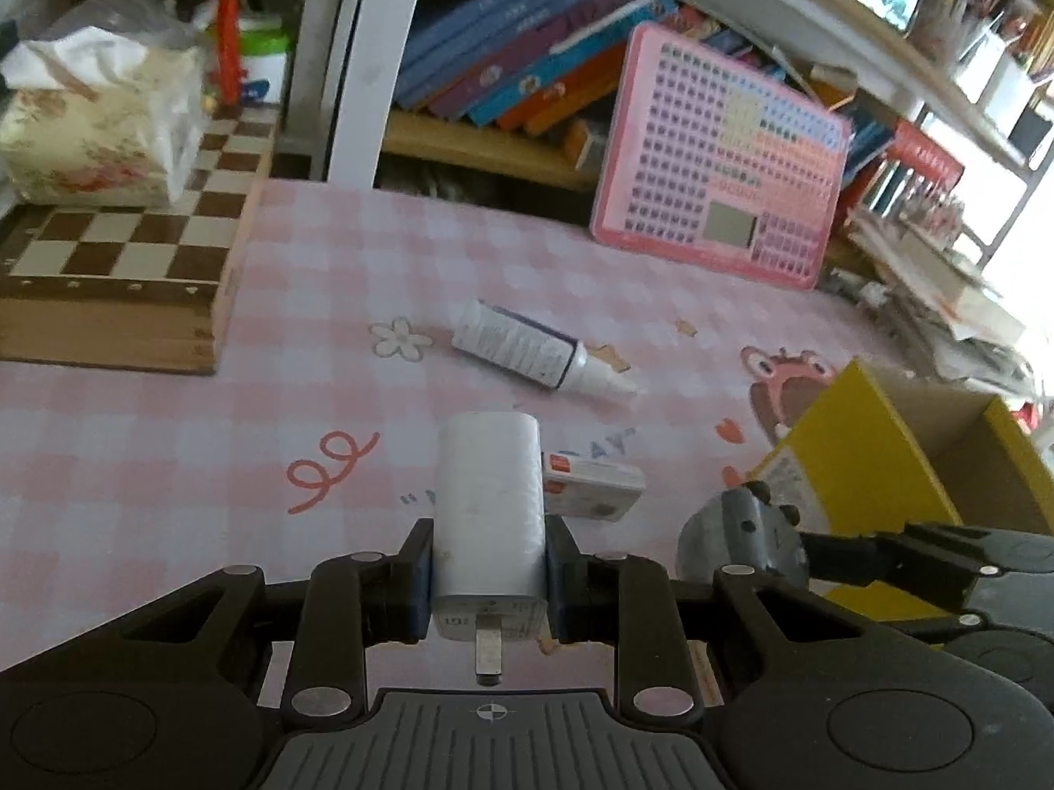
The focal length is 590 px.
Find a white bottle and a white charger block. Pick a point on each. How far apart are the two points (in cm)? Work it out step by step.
White bottle: pixel (498, 335), depth ≈ 33.5 cm
White charger block: pixel (490, 491), depth ≈ 13.0 cm
Difference across the image ≈ 5.4 cm
Depth difference = 33.5 - 13.0 = 20.5 cm
Total distance = √(difference across the image² + depth difference²) = √(5.4² + 20.5²) = 21.2 cm
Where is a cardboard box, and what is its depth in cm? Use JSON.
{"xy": [889, 448], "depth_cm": 24.3}
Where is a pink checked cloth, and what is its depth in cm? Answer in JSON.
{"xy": [94, 491], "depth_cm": 21.6}
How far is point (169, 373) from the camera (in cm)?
27.3
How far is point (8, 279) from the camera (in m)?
0.218
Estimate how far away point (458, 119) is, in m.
0.522
